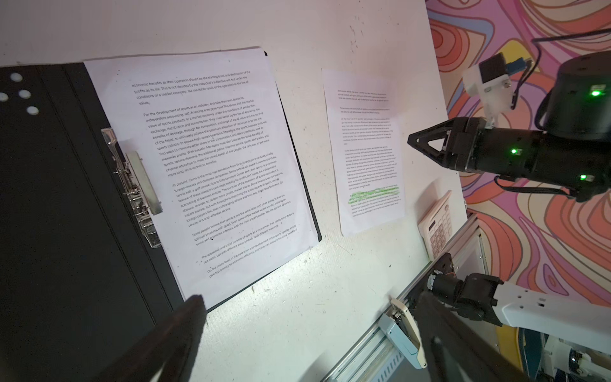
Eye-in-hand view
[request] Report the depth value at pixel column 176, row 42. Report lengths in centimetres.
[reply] 27.4 cm
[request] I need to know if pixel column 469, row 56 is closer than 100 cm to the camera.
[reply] yes
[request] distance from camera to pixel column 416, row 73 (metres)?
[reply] 0.541 m
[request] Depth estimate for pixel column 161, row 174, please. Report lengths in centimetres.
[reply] 26.1 cm
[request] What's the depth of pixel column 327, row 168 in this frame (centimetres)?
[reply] 39.6 cm
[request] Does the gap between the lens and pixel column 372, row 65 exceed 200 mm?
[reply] yes
